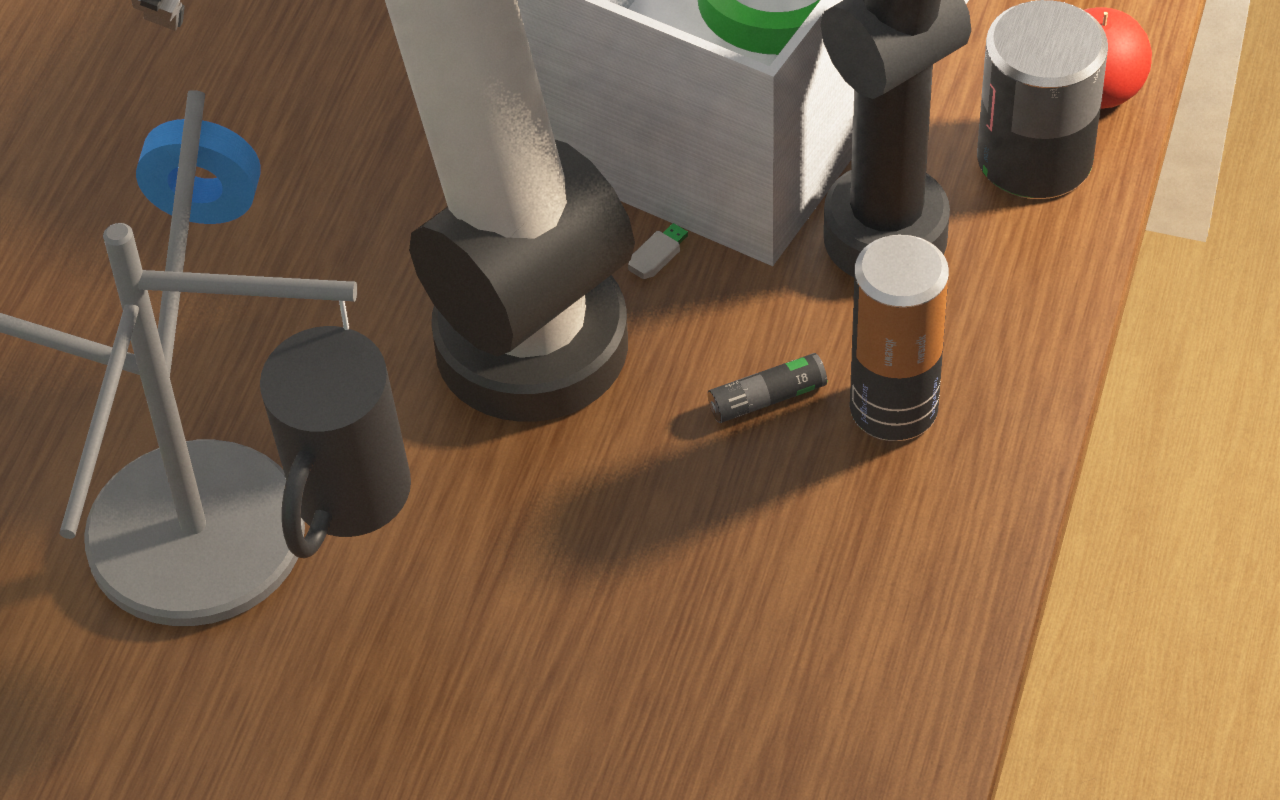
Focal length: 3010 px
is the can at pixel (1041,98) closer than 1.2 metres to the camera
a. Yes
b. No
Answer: b
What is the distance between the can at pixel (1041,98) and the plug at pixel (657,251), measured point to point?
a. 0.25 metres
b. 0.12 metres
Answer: a
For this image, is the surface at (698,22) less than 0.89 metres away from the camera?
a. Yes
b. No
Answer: b
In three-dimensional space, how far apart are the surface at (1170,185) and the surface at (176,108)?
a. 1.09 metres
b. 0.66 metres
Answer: a
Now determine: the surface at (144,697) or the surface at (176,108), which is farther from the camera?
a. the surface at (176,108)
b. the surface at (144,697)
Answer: a
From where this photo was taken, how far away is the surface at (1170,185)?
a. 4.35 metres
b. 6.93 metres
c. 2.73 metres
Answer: c
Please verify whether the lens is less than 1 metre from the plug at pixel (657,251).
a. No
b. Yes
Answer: a
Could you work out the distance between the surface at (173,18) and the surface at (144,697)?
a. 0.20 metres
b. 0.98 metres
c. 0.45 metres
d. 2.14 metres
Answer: c
